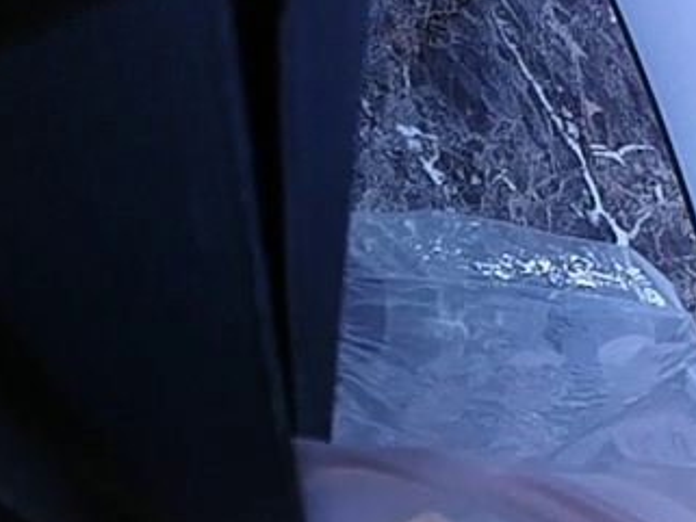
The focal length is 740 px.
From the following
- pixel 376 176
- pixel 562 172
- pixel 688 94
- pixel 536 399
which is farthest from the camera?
pixel 688 94

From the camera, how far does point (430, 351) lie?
1.277 feet

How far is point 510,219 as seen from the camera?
0.452 metres

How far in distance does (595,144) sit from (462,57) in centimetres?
11.5

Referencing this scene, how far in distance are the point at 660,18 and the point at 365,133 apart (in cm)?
32.9

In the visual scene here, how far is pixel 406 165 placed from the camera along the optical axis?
1.429ft

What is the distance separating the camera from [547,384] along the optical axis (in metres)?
0.400

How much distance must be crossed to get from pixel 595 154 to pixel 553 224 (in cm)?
8.0

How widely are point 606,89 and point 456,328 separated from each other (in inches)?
10.34

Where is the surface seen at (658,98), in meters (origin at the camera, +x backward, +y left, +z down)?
(-0.591, -0.263, -0.145)

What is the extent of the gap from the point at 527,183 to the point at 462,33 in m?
0.117

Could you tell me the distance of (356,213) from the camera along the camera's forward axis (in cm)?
41.0

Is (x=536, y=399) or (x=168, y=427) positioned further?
(x=536, y=399)

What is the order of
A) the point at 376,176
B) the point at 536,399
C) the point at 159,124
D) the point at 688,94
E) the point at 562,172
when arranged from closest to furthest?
the point at 159,124, the point at 536,399, the point at 376,176, the point at 562,172, the point at 688,94

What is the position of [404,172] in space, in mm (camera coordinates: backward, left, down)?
(-433, -33, -52)

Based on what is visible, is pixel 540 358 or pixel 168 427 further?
pixel 540 358

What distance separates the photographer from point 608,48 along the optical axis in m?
0.563

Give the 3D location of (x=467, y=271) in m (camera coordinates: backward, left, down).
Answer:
(-0.419, -0.068, 0.006)

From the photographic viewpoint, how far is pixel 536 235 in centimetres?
45.6

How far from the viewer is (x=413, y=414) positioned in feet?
1.221

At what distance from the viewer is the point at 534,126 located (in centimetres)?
49.3

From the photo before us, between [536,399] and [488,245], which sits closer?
[536,399]
